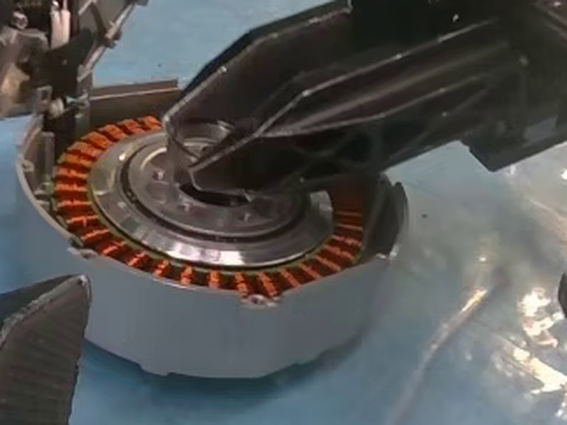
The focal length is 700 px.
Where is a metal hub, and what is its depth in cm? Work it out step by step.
Position in the image: (176, 222)
Edges: (94, 167), (310, 250)
Apparent size = √((310 - 94)² + (250 - 167)²) = 231 px
True size ≈ 5.5 cm
Depth = focal length · true size / apparent size = 700 · 5.5 / 231 = 16.7 cm
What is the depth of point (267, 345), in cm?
15.1
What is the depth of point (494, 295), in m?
0.21
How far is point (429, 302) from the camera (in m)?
0.20
